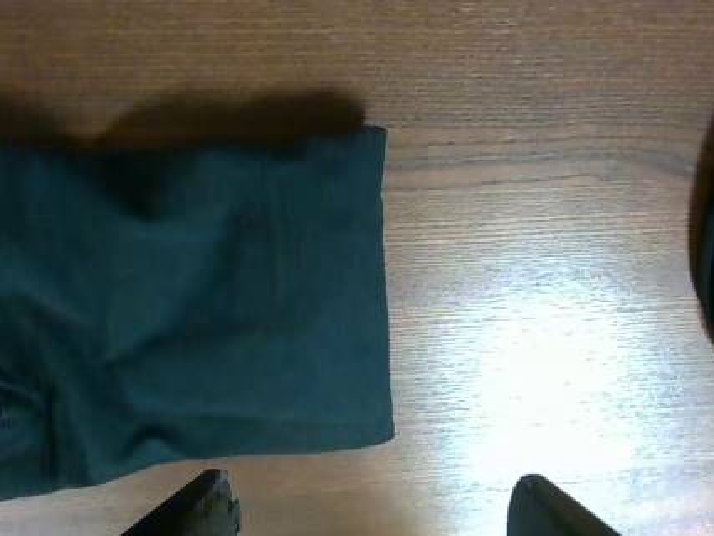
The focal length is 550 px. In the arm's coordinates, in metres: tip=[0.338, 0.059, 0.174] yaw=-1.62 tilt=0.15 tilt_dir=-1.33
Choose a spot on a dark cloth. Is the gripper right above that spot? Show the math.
Dark cloth: pixel (111, 310)
Spot straight below the gripper: (322, 248)
Gap right in the picture ≈ -0.092 m
Gap up in the picture ≈ -0.025 m
Picture right, in the arm's axes = (cos(yaw), sin(yaw)) = (cos(-1.62), sin(-1.62)) = (-0.049, -0.999)
Picture up, in the arm's axes = (-sin(yaw), cos(yaw)) = (0.999, -0.049)
Move = gap right × picture right + gap up × picture up = -0.092 × (-0.049, -0.999) + (-0.025) × (0.999, -0.049) = (-0.020, 0.093) m
Goal = tip + move = (0.338, 0.059) + (-0.020, 0.093) = (0.318, 0.152) m
Distance to move = √((-0.020)² + 0.093²) = 0.095 m
Lined up (within 0.02 m)? 0.095 ≥ 0.02, so no
